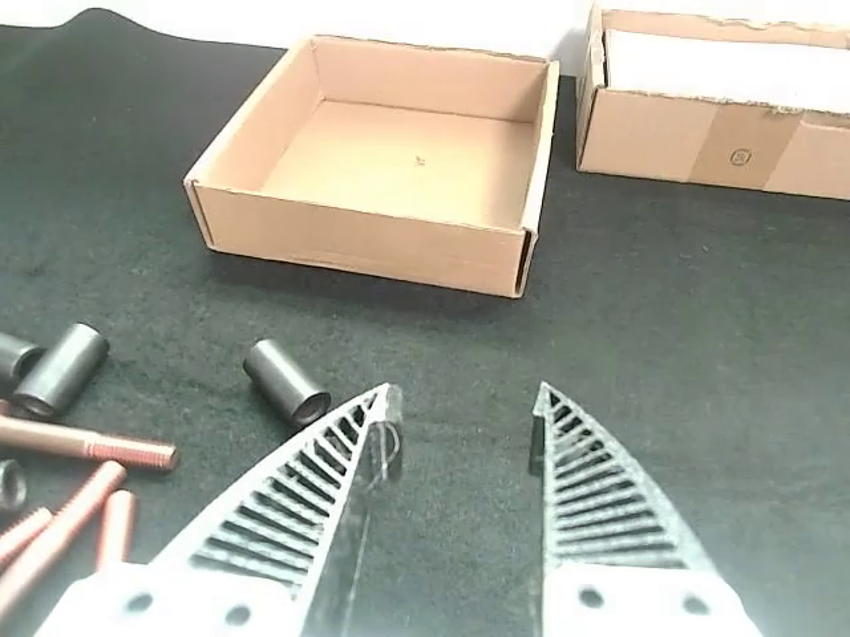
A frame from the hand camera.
the box located at (365, 244) physical width:
6 inches
which farther the sleeve located at (286, 382) vs the box located at (365, 244):
The box
